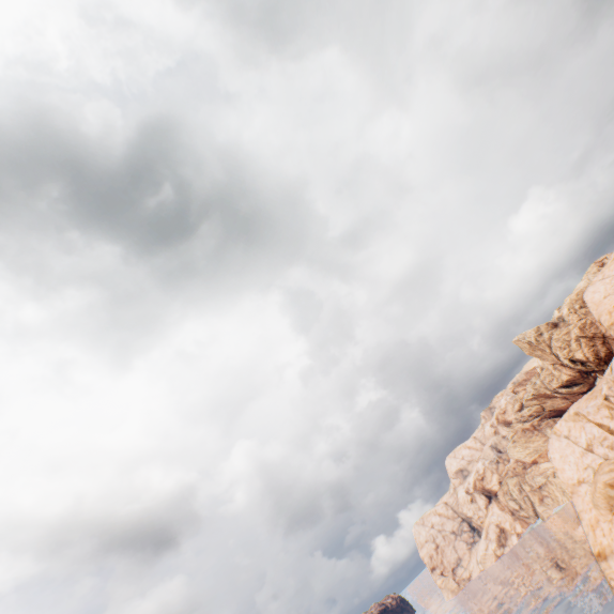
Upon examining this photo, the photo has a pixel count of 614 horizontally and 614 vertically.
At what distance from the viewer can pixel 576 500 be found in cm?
4227

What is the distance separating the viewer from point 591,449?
1596 inches

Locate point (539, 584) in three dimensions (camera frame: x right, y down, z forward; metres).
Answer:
(51.83, 61.89, 74.98)

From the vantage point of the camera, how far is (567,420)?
4408 centimetres

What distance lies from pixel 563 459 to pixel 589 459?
12.2ft

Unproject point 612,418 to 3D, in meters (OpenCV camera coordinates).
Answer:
(32.48, 11.99, 36.35)

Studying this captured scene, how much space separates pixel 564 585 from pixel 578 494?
41426mm

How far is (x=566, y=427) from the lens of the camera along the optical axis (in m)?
44.2

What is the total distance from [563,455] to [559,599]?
40.5m

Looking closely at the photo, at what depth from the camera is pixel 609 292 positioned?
1729 inches

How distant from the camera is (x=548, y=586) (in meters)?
70.5

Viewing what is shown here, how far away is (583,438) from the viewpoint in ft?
137

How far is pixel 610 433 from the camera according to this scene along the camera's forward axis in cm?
3728

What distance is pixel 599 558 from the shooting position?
38590 mm

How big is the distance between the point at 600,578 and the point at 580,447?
3545 cm

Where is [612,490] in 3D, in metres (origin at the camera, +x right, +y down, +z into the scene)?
(33.68, 20.32, 37.50)

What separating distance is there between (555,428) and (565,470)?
5113 millimetres
